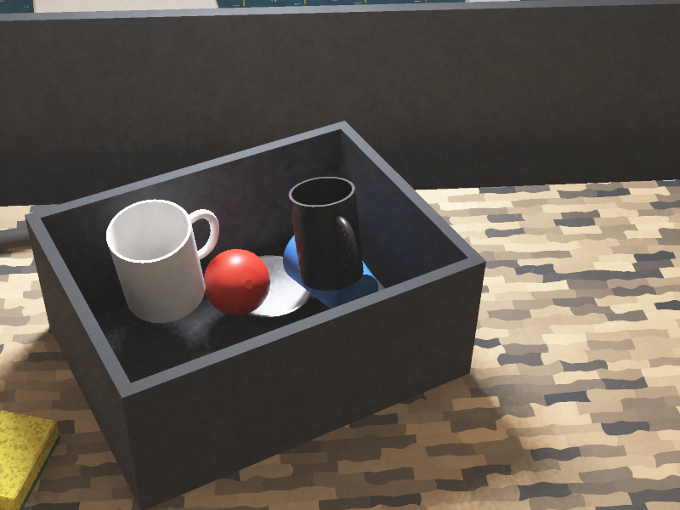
Q: How far do you reckon the point at x=4, y=201 is from the mug at x=167, y=275?
A: 53 centimeters
Q: distance camera the point at x=396, y=89
A: 147 centimeters
Q: Compute the depth of the mug at x=167, y=275 in camera coordinates.
A: 111 centimeters
Q: Compared with the point at x=492, y=280, is the point at x=4, y=201 farther from the camera?
A: yes
Q: depth from camera for the point at x=251, y=375
A: 101 centimeters
Q: So how far is the point at x=375, y=134 from the point at x=396, y=89?
A: 8 centimeters
